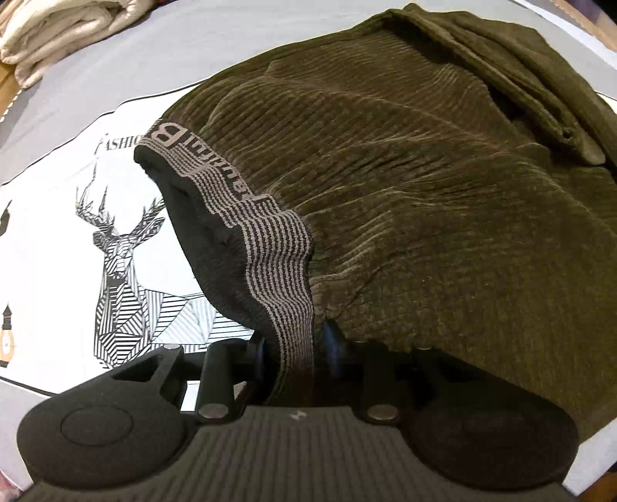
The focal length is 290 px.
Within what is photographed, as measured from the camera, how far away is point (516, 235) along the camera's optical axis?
138 millimetres

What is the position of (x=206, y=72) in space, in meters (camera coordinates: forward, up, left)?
(0.265, 0.211, 0.109)

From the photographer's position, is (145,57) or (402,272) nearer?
(402,272)

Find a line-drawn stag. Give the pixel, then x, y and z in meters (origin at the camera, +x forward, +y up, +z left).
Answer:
(119, 270), at (0.189, -0.010, 0.141)

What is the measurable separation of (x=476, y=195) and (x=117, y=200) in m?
0.276

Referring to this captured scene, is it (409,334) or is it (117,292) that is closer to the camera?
(409,334)

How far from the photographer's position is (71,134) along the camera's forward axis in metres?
0.273

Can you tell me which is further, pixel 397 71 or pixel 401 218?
pixel 397 71

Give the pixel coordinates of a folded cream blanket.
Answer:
[58, 30]

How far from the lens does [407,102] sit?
197mm

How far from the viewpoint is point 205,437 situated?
50mm

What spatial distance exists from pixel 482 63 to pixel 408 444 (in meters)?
0.282

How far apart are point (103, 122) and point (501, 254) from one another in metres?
0.414

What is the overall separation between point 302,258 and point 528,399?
0.107 m

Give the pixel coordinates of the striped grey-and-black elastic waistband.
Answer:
(278,270)

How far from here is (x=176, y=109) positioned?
179 mm

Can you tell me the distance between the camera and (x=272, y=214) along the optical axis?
0.136 meters

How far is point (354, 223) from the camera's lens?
13.9 cm

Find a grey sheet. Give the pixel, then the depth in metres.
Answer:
(127, 69), 0.310 metres

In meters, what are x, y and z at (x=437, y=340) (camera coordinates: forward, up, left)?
(0.126, -0.041, -0.067)

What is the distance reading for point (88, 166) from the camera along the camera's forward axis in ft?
0.776
